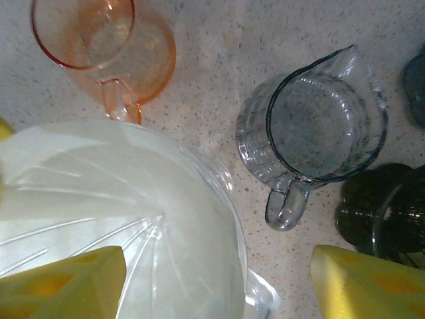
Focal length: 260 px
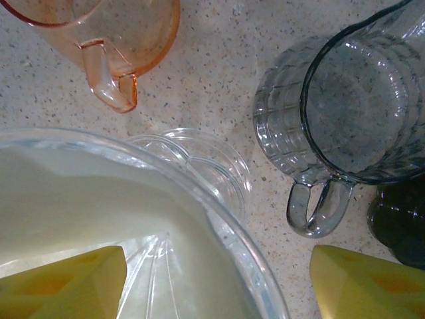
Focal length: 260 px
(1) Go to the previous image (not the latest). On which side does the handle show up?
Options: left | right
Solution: right
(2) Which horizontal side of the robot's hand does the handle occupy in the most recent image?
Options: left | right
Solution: left
